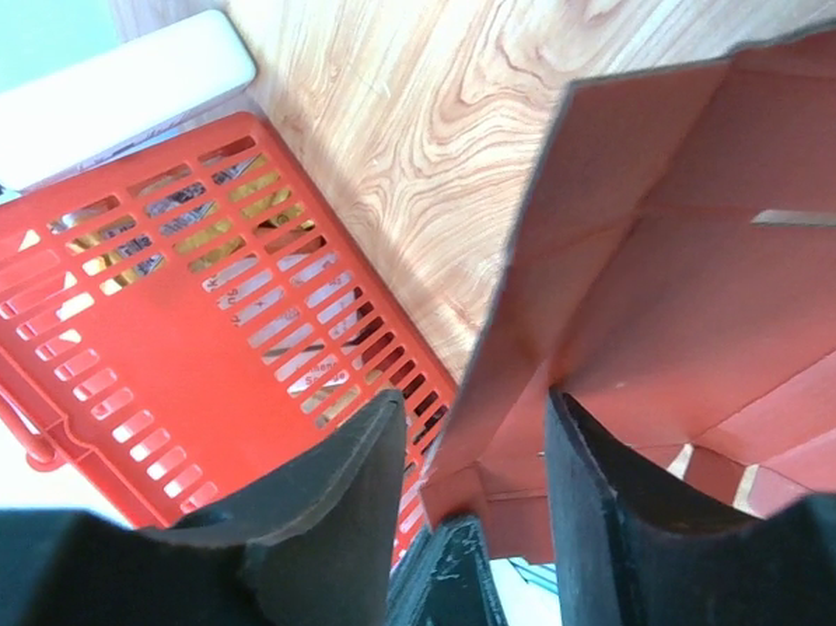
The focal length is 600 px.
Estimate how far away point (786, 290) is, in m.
0.13
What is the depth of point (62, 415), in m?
0.34
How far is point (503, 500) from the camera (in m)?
0.21
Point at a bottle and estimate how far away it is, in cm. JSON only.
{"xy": [53, 126], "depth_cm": 33.2}
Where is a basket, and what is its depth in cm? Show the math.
Position in the image: (156, 307)
Opposite edges: (34, 467), (352, 240)
Size in pixels = √((352 − 34)² + (467 − 240)²) = 391 px
Actual size ≈ 24.7 cm
Depth = focal length × actual size / size in pixels = 600 × 24.7 / 391 = 37.9 cm
